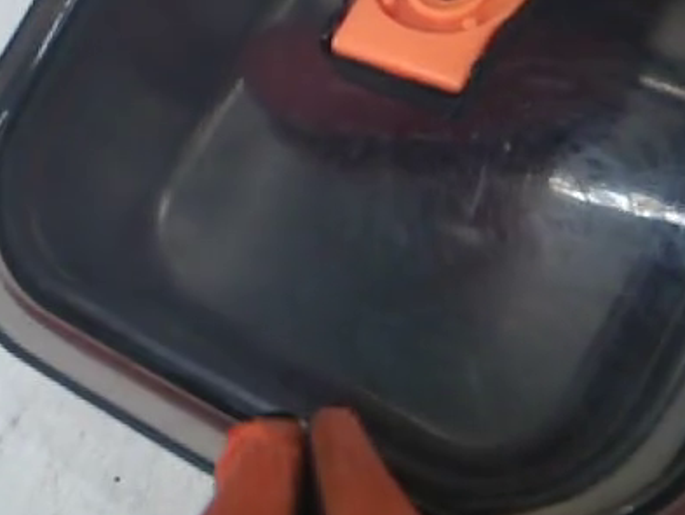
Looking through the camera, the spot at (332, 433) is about 107 mm away.
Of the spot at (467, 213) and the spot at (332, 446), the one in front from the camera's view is the spot at (332, 446).
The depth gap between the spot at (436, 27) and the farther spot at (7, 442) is 70 mm.
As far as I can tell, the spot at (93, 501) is 219 mm from the camera.
